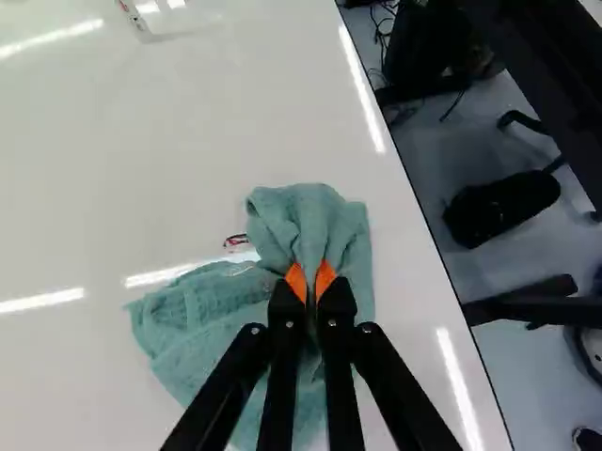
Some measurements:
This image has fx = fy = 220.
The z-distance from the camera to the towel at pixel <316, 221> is 199 mm.
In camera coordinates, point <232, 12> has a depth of 301 mm.
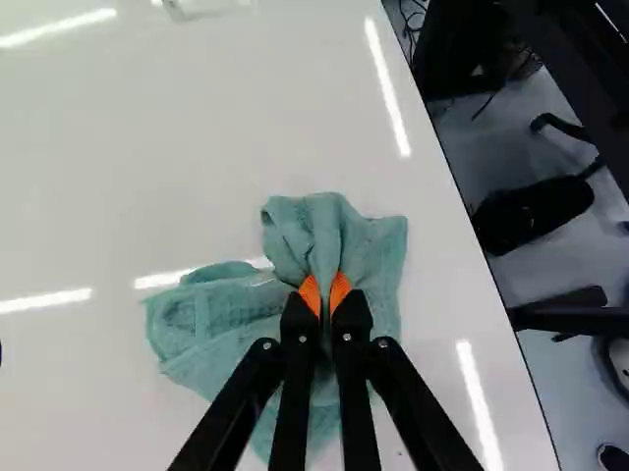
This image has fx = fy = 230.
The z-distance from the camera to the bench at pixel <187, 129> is 251 mm.
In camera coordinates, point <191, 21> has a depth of 291 mm.
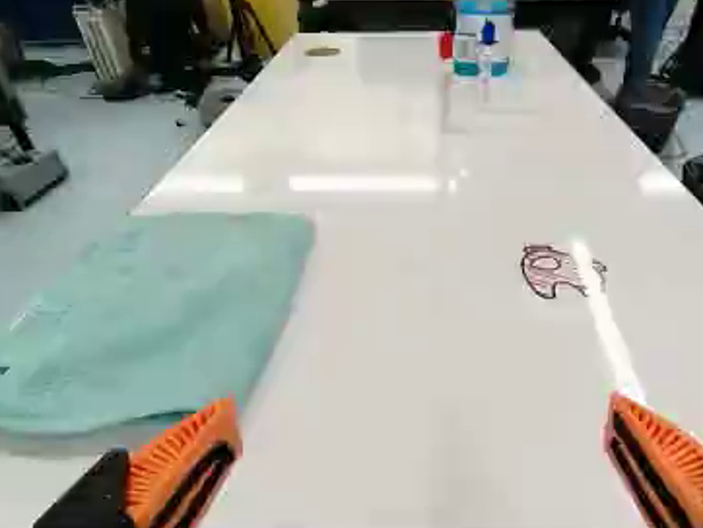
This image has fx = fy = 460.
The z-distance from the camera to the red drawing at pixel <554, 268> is 358 mm.
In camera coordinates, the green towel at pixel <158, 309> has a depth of 340 mm.
